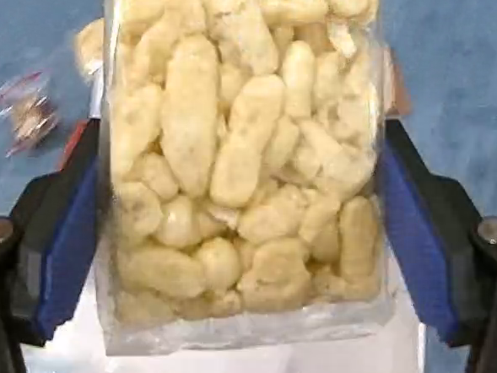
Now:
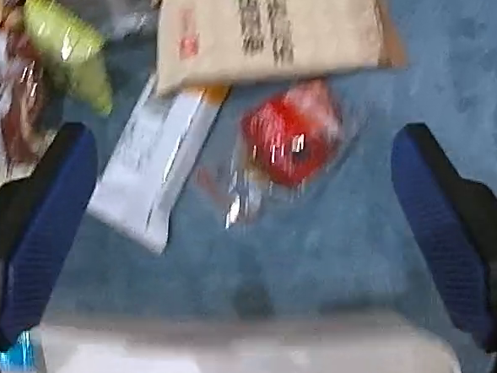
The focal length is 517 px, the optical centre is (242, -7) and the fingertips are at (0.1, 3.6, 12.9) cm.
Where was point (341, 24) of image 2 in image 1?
[364, 82]
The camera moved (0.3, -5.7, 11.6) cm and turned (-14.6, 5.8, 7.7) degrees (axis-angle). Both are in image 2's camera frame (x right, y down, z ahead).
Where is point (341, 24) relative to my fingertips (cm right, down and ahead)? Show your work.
Match in image 1: (364, 82)
Lens distortion: small
Without the rotation = (364, 82) rotated by (14.6, -5.8, -7.7) degrees = (311, -64)
Disparity in y = -64 − 24 = -88 px
Pixels from centre = -64 − (-7) = -57 px
Depth = (focal length × move down − pixels from centre × move ahead) / disparity = (517 × (-5.7) − (-57) × 11.6) / (-88) = (-2946.9 − (-661.2)) / (-88) = -2285.7 / (-88) = 26.0 cm
Right of the camera = (x − centre x) × depth / focal length = (341 − 242) × 26.0 / 517 = 5.0 cm
Down from the camera = (y − centre y) × depth / focal length = (24 − (-7)) × 26.0 / 517 = 1.6 cm
From the fingertips = (right, down, depth) − fingertips = (5.0, 1.6, 26.0) − (0.1, 3.6, 12.9) = (4.9, -2.0, 13.1) cm
Is that point where the fingertips would close? no
